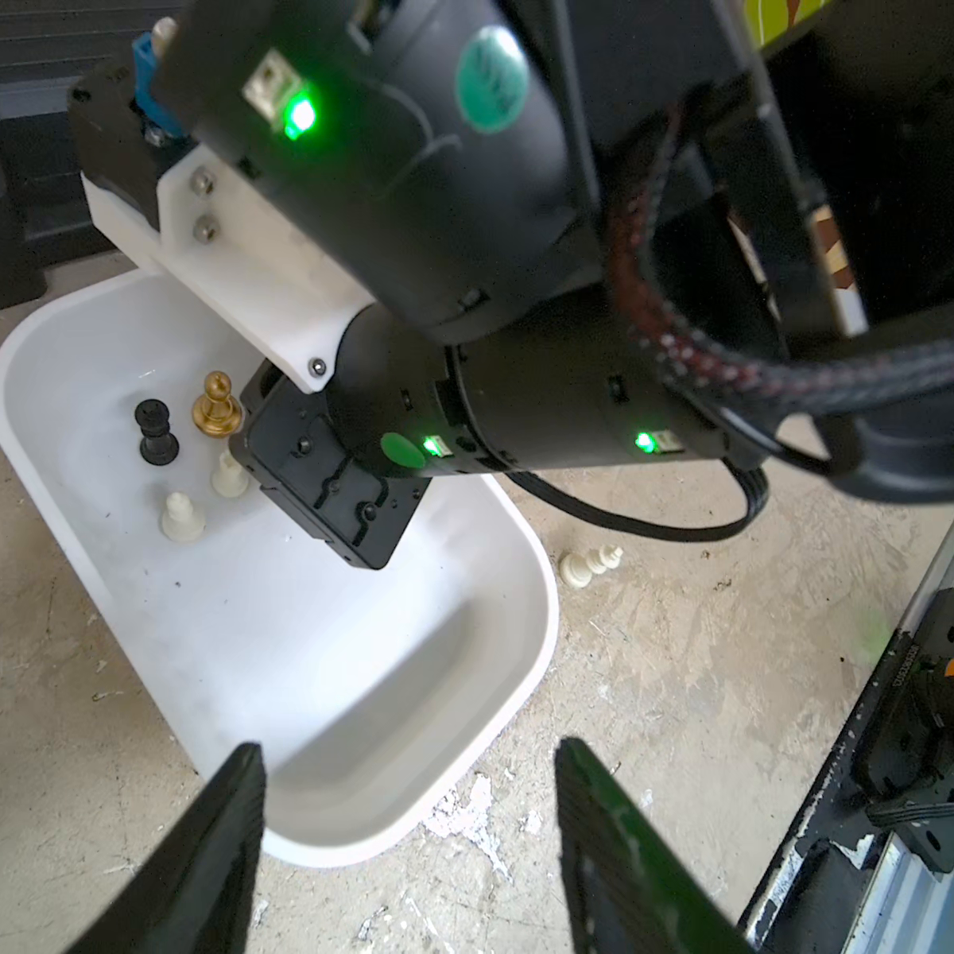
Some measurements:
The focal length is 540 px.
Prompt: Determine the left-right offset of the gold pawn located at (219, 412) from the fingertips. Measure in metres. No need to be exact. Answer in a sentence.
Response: That's 0.10 meters left.

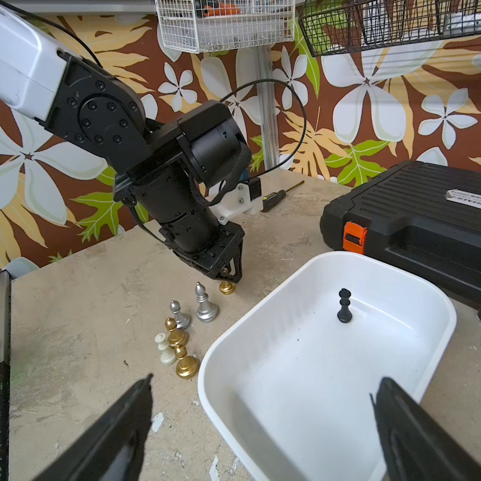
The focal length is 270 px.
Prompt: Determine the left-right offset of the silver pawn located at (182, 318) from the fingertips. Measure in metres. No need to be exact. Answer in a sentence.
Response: That's 0.11 meters left.

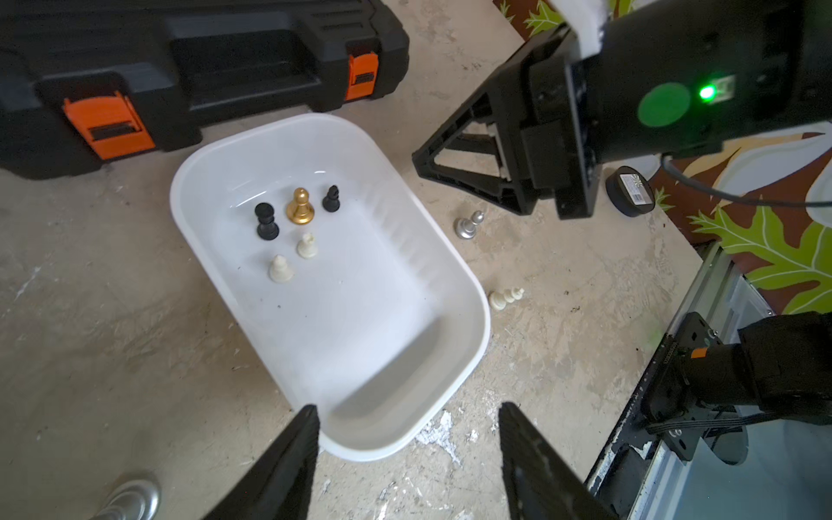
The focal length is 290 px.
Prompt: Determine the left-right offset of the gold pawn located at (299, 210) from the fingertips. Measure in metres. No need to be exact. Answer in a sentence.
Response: That's 0.11 meters left.

